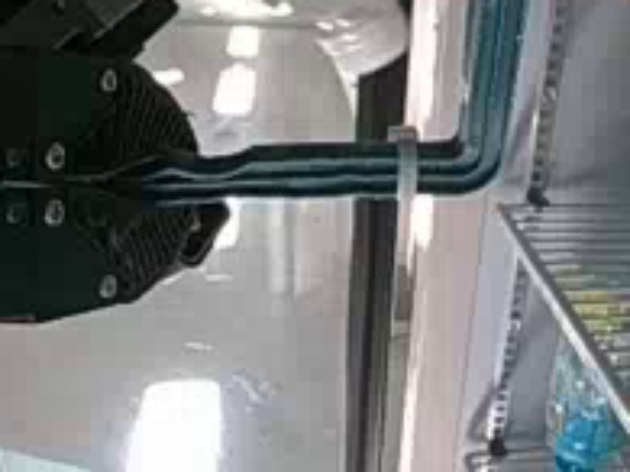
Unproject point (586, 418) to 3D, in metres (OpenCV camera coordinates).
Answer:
(0.207, 0.140, 0.521)

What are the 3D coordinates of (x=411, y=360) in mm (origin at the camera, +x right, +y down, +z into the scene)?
(99, 125, 709)

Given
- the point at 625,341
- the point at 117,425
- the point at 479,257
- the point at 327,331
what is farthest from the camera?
the point at 117,425

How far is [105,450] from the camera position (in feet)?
3.057

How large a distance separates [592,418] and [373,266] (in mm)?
234

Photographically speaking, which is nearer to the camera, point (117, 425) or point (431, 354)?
point (431, 354)

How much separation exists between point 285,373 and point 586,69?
464mm

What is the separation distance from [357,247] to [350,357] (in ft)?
0.396

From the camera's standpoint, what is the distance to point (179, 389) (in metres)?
0.857

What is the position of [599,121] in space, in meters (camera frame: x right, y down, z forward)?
(0.247, -0.099, 0.577)

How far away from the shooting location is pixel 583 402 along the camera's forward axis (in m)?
0.517

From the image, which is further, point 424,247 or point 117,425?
point 117,425

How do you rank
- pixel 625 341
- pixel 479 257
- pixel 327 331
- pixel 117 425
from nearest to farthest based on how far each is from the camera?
1. pixel 625 341
2. pixel 479 257
3. pixel 327 331
4. pixel 117 425

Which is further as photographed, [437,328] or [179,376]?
[179,376]

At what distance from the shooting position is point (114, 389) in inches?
34.64

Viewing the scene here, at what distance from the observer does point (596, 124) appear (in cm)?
57.8

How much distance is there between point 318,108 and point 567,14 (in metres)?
0.243

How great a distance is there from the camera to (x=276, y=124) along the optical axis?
68.1 centimetres

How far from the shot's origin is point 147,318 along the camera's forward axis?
820 mm

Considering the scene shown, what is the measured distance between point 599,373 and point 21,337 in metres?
0.702

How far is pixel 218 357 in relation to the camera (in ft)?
2.699

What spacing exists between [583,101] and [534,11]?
9.1 cm

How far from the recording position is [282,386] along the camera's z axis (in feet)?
2.693
